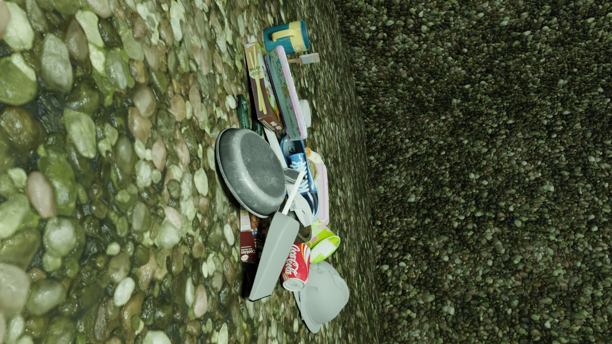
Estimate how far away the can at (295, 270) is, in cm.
103.1
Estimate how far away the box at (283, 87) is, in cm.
102.2
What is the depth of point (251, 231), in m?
0.83
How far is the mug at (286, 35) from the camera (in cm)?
118.3
